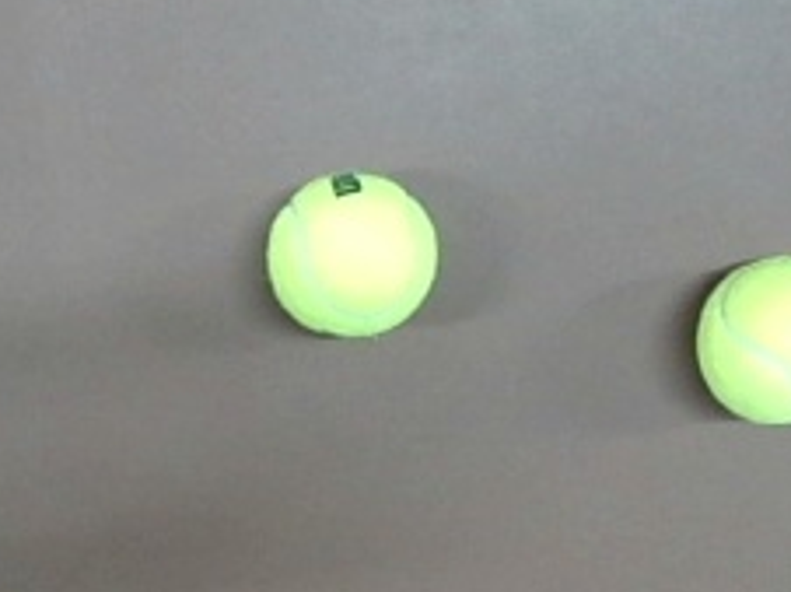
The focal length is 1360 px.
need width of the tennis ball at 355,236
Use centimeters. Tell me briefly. 7 centimetres wide.
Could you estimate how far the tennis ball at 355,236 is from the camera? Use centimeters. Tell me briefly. The camera is 52 centimetres from the tennis ball at 355,236.
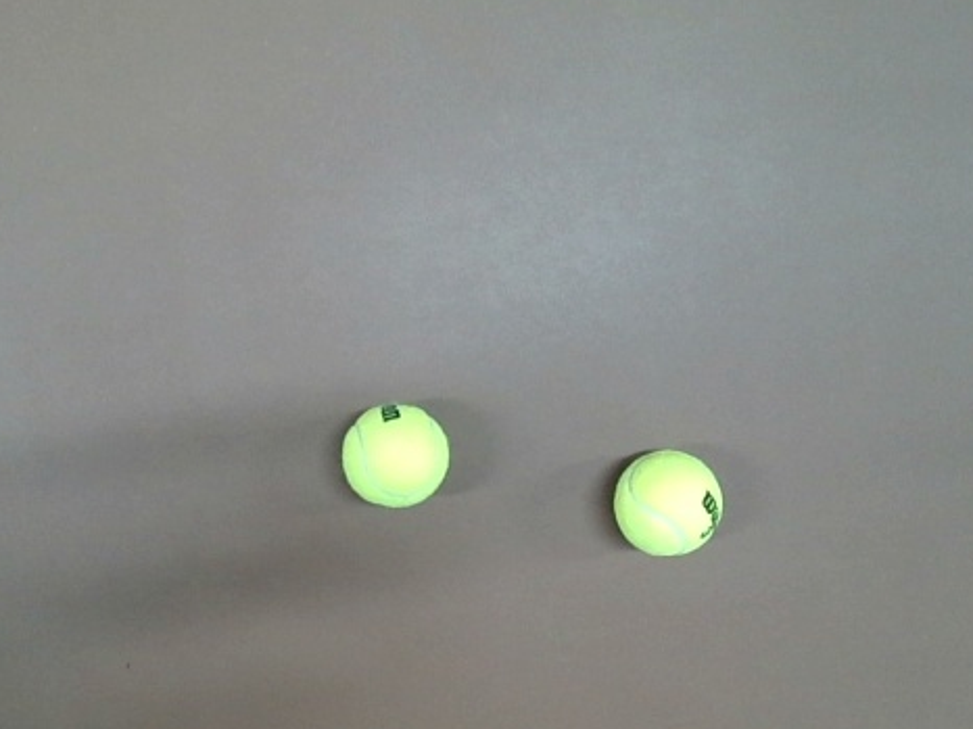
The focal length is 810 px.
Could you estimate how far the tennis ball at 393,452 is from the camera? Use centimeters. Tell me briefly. The camera is 49 centimetres from the tennis ball at 393,452.
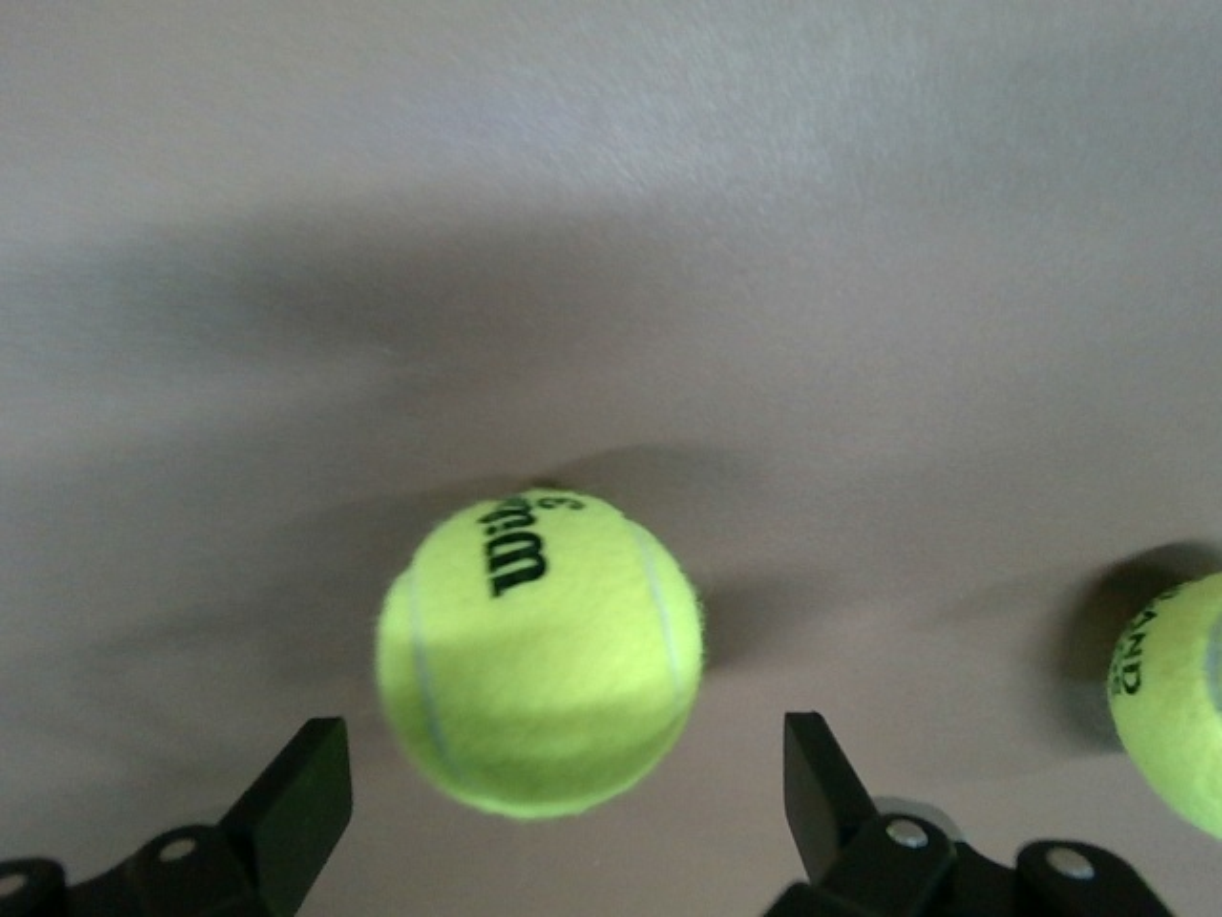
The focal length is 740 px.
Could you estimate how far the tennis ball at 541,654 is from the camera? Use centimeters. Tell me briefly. The camera is 13 centimetres from the tennis ball at 541,654.
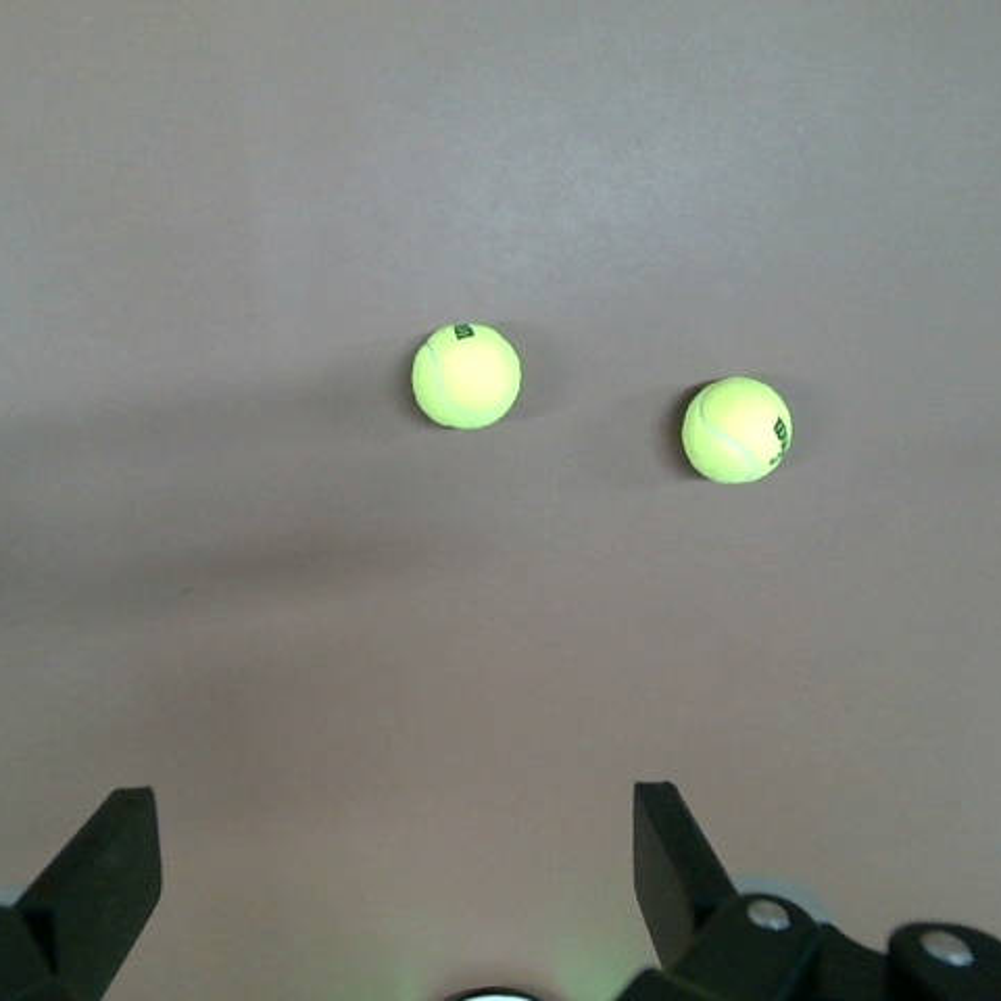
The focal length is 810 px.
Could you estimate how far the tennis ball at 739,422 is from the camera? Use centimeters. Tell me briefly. The camera is 50 centimetres from the tennis ball at 739,422.
